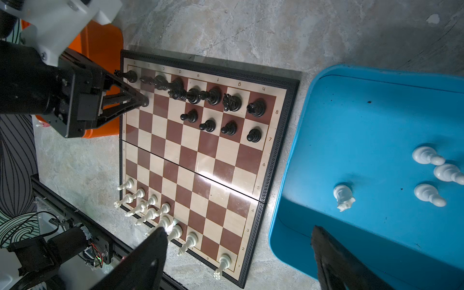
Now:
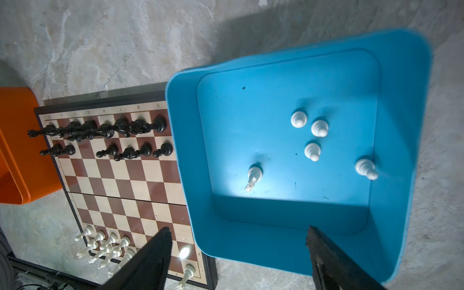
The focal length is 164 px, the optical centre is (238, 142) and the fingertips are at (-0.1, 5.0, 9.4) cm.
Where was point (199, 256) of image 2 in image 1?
[242, 251]
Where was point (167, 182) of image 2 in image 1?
[239, 167]
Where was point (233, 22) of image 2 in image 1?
[385, 31]
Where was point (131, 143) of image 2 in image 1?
[215, 116]
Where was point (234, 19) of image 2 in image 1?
[389, 27]
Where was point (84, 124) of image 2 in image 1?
[173, 82]
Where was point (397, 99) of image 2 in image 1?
out of view
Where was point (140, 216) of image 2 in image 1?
[193, 189]
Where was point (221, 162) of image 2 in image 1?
[305, 167]
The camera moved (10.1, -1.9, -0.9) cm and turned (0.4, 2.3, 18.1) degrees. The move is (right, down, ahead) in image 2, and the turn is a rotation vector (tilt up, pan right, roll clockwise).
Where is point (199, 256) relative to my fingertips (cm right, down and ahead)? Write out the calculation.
Match in image 1: (242, 251)
Lens distortion: small
With the camera's turn undone = (242, 251) rotated by (-0.4, -2.3, -18.1) degrees = (269, 247)
Disparity in x = 269 - 199 = 70 px
Pixels from centre = 269 - 238 = 31 px
Depth = (focal length · move right - pixels from centre · move ahead) / disparity = (164 · 10.1 - 31 · (-0.9)) / 70 = (1656.4 - (-27.9)) / 70 = 1684.3 / 70 = 24.1 cm
Right of the camera ≈ -5.7 cm
Down from the camera ≈ 15.8 cm
Offset = (right, down, depth) - fingertips = (-5.7, 15.8, 24.1) - (-0.1, 5.0, 9.4) = (-5.6, 10.8, 14.7) cm
Between the fingers? no
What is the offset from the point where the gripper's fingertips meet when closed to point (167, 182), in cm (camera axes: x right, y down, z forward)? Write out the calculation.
Match in image 1: (239, 167)
Lens distortion: small
With the camera's turn undone = (239, 167) rotated by (-0.4, -2.3, -18.1) degrees = (240, 168)
Disparity in x = 240 - 167 = 73 px
Pixels from centre = 240 - 238 = 2 px
Depth = (focal length · move right - pixels from centre · move ahead) / disparity = (164 · 10.1 - 2 · (-0.9)) / 73 = (1656.4 - (-1.8)) / 73 = 1658.2 / 73 = 22.7 cm
Right of the camera ≈ -9.8 cm
Down from the camera ≈ 5.2 cm
Offset = (right, down, depth) - fingertips = (-9.8, 5.2, 22.7) - (-0.1, 5.0, 9.4) = (-9.7, 0.2, 13.3) cm
Between the fingers? no
